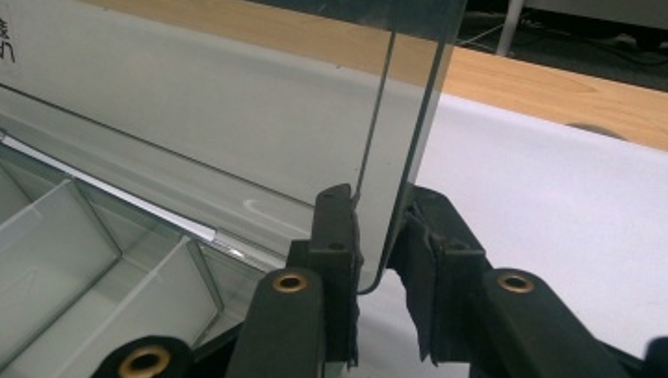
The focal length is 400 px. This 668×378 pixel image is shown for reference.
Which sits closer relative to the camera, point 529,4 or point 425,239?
point 425,239

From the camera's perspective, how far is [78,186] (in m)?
0.127

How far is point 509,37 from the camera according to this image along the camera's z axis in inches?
54.18

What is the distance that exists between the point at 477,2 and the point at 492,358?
1.966 m

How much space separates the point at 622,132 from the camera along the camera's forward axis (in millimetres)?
234

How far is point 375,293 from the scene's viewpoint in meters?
0.143

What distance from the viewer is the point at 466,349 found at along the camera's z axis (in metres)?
0.078

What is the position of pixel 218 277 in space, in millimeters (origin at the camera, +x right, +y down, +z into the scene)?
(-35, 27, 122)

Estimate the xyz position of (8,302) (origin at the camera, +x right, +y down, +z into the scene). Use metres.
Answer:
(-0.096, 0.034, 0.119)

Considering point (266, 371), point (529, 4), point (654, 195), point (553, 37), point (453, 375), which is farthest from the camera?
point (553, 37)

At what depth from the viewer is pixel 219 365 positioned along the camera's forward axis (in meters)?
0.063

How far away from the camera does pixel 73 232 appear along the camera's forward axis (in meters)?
0.132

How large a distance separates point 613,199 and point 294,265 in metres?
0.161

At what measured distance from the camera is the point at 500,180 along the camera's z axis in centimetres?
18.1

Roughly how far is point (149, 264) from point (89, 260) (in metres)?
0.019

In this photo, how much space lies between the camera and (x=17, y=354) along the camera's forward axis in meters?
0.128

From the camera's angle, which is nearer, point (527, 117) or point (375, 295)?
point (375, 295)

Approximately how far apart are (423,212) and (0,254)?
11.7 centimetres

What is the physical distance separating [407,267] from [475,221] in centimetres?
8.5

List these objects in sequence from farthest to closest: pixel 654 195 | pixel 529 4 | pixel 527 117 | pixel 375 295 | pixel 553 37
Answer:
pixel 553 37 > pixel 529 4 > pixel 527 117 > pixel 654 195 > pixel 375 295

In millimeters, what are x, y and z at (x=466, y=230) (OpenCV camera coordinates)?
(27, 8, 81)

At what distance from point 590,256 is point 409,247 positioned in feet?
0.340

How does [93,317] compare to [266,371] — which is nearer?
[266,371]
